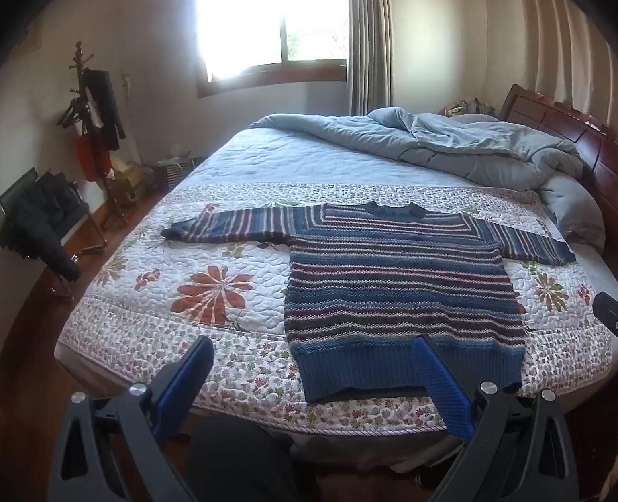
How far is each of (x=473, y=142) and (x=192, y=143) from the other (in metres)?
2.391

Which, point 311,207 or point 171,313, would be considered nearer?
point 171,313

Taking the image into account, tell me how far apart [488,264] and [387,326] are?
0.320 metres

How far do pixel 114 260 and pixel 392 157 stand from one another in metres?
1.201

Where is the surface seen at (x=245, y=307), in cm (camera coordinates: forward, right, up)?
(44.2, -12.0, -10.5)

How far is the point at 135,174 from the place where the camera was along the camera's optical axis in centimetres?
195.2

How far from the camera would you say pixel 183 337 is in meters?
0.393

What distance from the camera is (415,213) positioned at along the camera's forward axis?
2.200 feet

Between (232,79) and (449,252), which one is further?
(232,79)

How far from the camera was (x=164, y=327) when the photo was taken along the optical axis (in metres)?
0.409

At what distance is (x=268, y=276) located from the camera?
20.00 inches

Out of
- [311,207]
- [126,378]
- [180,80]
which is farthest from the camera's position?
[180,80]

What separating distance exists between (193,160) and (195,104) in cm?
58.4

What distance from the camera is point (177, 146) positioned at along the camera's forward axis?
2.161 meters

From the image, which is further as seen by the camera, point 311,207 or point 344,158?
point 344,158

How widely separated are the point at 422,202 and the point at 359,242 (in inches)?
13.46

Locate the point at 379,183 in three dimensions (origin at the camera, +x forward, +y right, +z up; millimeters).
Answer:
(886, 265, 258)

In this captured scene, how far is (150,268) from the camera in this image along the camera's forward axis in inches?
21.13

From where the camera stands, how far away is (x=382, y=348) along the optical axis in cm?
36.7

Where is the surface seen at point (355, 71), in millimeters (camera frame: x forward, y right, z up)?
(1547, 355, 1431)

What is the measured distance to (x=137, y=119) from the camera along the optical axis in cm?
192.1

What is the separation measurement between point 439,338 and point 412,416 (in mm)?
145

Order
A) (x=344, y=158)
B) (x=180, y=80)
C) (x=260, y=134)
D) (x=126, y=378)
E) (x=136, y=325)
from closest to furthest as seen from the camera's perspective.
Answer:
1. (x=126, y=378)
2. (x=136, y=325)
3. (x=344, y=158)
4. (x=260, y=134)
5. (x=180, y=80)
